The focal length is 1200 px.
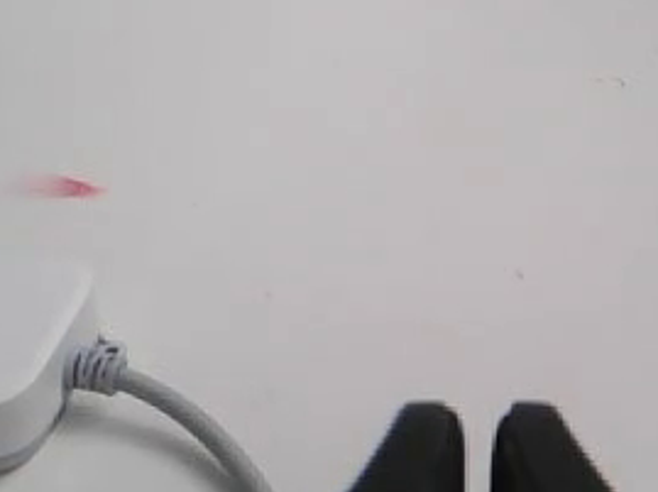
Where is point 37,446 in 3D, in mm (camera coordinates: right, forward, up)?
(-84, 367, -58)

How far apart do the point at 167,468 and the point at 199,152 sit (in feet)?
0.579

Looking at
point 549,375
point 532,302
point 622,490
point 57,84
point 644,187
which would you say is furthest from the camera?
point 57,84

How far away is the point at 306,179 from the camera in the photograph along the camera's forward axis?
1.613ft

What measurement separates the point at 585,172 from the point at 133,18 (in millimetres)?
239

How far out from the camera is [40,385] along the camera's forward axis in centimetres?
35.4

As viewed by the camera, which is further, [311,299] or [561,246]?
[561,246]

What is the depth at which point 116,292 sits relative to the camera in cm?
43.0

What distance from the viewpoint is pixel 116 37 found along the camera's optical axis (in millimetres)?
584

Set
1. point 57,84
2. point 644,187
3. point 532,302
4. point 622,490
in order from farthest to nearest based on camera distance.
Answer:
point 57,84 > point 644,187 > point 532,302 > point 622,490

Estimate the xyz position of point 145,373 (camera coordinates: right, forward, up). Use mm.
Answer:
(-58, 397, -41)

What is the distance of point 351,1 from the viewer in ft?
2.083

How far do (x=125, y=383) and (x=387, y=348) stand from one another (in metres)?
0.088

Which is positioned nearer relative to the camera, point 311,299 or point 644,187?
point 311,299

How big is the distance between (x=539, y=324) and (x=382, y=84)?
0.180 metres

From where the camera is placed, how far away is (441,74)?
0.572 m

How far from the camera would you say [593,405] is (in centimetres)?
39.0

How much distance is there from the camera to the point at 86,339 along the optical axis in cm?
37.9

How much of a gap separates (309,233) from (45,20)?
0.691 ft

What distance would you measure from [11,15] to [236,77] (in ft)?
0.392

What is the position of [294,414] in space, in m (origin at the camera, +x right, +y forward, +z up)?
(-0.010, 0.383, -0.053)

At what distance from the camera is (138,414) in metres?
0.381
